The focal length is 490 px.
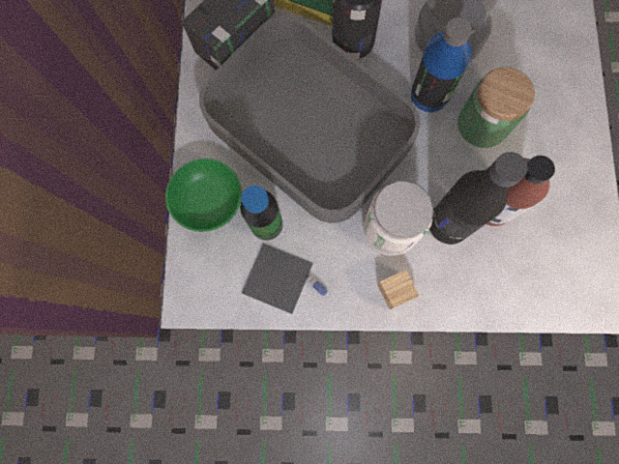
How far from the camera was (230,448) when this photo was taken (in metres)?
1.523

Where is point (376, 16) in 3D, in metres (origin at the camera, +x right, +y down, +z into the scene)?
(0.091, -0.292, 0.668)

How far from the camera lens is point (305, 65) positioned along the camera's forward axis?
2.454ft

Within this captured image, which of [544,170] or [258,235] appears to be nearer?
[544,170]

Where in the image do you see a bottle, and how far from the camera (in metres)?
(476, 199), 0.528 metres

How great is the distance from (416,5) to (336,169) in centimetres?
29.9

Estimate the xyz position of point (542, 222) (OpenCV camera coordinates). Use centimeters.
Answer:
(32.5, -1.3, 69.0)

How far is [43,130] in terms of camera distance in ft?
3.079

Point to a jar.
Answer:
(495,107)

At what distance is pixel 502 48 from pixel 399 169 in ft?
0.827

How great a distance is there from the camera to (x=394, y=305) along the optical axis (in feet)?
2.075

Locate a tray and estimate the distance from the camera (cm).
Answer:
[309, 117], 72.9 cm

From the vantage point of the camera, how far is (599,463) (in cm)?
148.9

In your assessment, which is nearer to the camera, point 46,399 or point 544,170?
point 544,170

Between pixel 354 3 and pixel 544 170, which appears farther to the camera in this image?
pixel 354 3

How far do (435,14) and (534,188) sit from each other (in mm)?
280

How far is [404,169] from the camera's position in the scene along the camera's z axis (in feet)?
2.334

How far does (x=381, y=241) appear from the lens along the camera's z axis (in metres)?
0.616

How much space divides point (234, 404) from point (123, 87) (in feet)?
3.256

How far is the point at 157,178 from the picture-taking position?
1589 millimetres
